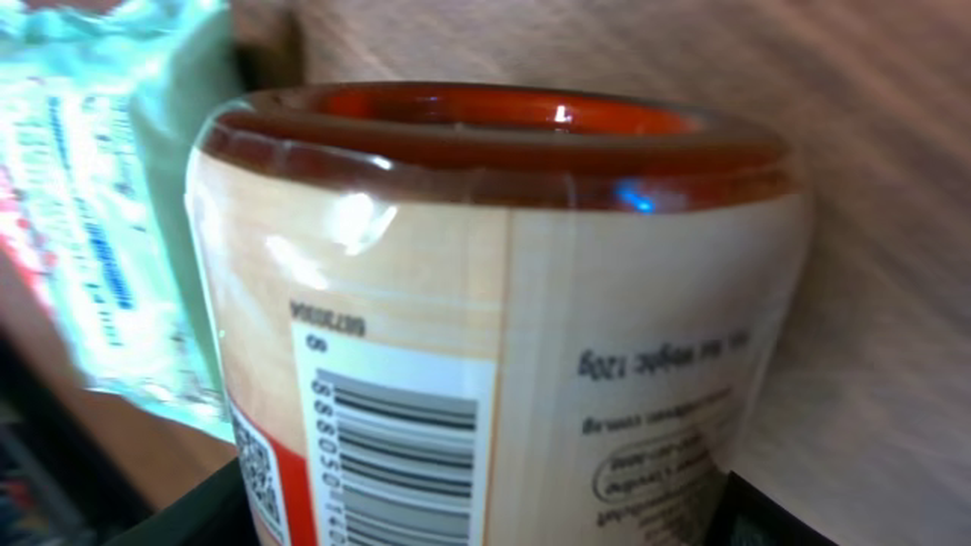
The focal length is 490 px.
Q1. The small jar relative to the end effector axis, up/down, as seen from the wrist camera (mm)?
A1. Nudge it 55 millimeters up.

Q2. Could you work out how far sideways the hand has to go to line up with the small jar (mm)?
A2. 2 millimeters to the right.

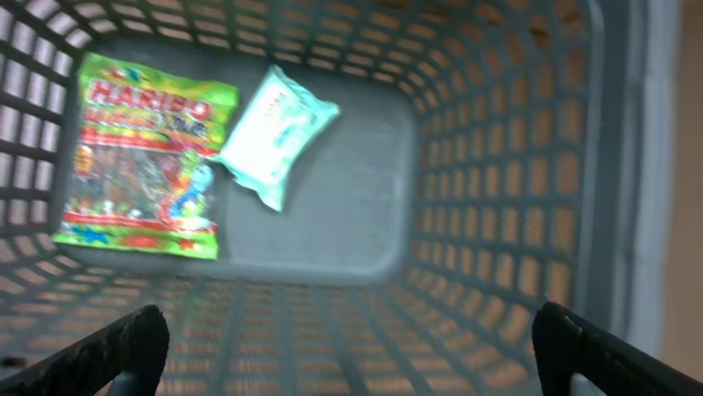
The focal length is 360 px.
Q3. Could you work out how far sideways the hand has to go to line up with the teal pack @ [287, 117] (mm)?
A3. 66 millimeters to the left.

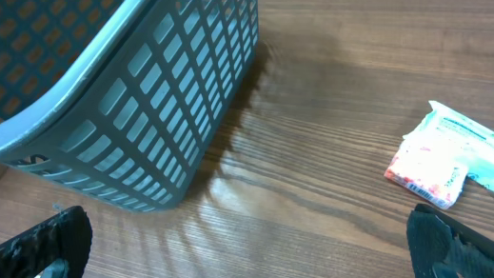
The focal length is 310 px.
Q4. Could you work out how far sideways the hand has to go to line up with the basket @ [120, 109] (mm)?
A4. 97 millimeters to the left.

